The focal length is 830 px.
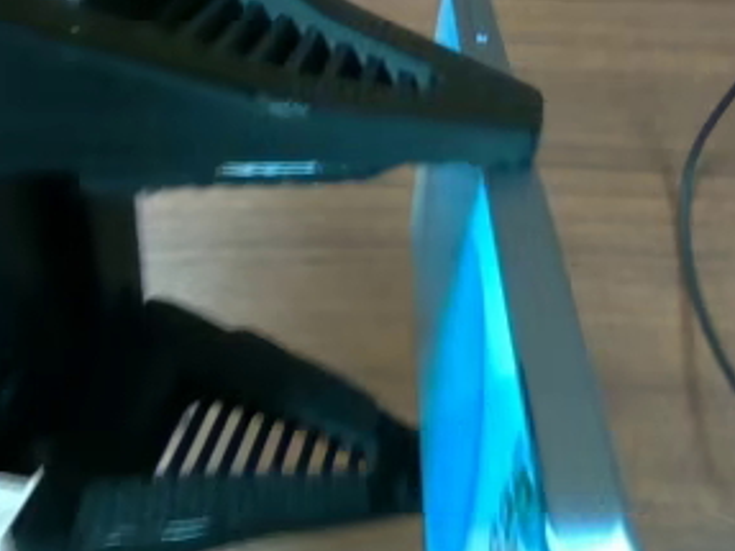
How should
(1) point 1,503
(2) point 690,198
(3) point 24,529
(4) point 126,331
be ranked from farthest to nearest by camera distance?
(2) point 690,198
(1) point 1,503
(4) point 126,331
(3) point 24,529

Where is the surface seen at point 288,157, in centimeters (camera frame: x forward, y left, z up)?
(10.7, 1.0, 1.5)

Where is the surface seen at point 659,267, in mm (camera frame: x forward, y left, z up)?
(362, -129, 3)

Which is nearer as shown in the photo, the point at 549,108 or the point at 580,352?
the point at 580,352

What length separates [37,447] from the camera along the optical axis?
0.158 m

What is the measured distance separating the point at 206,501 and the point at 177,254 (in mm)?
245

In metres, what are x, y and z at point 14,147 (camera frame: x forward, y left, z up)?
(0.101, 0.042, 0.015)

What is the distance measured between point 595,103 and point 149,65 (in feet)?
1.073

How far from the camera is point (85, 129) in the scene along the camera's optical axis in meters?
0.101

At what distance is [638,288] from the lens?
0.360 meters

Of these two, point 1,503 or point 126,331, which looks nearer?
point 126,331

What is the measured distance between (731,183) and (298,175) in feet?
1.042

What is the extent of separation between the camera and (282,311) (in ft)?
1.207

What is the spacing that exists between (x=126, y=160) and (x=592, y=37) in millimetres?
346

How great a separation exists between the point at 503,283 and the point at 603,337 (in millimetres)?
275

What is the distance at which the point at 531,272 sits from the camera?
9.5 centimetres

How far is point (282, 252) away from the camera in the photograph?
0.378 m

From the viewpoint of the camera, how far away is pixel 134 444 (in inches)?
6.27

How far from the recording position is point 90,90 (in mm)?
98

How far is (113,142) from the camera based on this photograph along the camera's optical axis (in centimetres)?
10.2

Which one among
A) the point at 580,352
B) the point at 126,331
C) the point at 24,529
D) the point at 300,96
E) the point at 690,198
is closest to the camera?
the point at 580,352

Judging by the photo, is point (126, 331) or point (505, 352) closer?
point (505, 352)

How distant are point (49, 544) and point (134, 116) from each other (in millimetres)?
82
